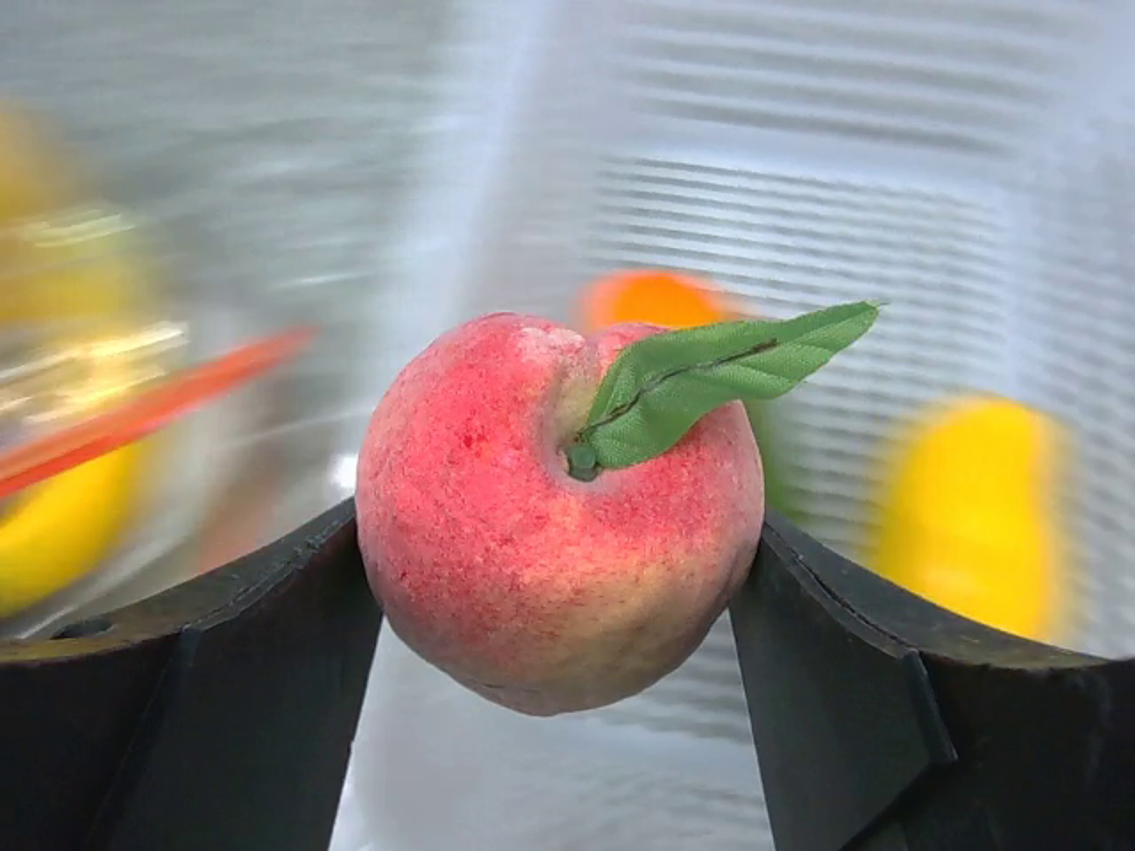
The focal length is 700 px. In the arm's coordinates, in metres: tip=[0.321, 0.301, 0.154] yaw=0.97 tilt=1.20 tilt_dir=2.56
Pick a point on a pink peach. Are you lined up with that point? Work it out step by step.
Pink peach: pixel (557, 593)
Going straight down, the gripper lands at: (556, 508)
Error right in the picture ≈ 0.005 m
Error up in the picture ≈ -0.022 m
Picture right, in the arm's axes = (cos(yaw), sin(yaw)) = (cos(0.97), sin(0.97)) = (0.565, 0.825)
Picture up, in the arm's axes = (-sin(yaw), cos(yaw)) = (-0.825, 0.565)
Move = error right × picture right + error up × picture up = 0.005 × (0.565, 0.825) + (-0.022) × (-0.825, 0.565) = (0.021, -0.008) m
New position = tip + move = (0.321, 0.301) + (0.021, -0.008) = (0.342, 0.293) m
Distance to move = √(0.021² + (-0.008)²) = 0.022 m
Lined up (within 0.02 m)? 0.022 ≥ 0.02, so no
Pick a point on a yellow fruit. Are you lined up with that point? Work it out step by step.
Yellow fruit: pixel (967, 539)
Going straight down, the gripper lands at: (556, 508)
Error right in the picture ≈ 0.122 m
Error up in the picture ≈ 0.005 m, after correcting for the viewing angle (in raw pixels, the point is below the landing spot)
Picture right, in the arm's axes = (cos(yaw), sin(yaw)) = (cos(0.97), sin(0.97)) = (0.565, 0.825)
Picture up, in the arm's axes = (-sin(yaw), cos(yaw)) = (-0.825, 0.565)
Move = error right × picture right + error up × picture up = 0.122 × (0.565, 0.825) + 0.005 × (-0.825, 0.565) = (0.065, 0.103) m
New position = tip + move = (0.321, 0.301) + (0.065, 0.103) = (0.386, 0.404) m
Distance to move = √(0.065² + 0.103²) = 0.122 m
Lined up (within 0.02 m)? 0.122 ≥ 0.02, so no
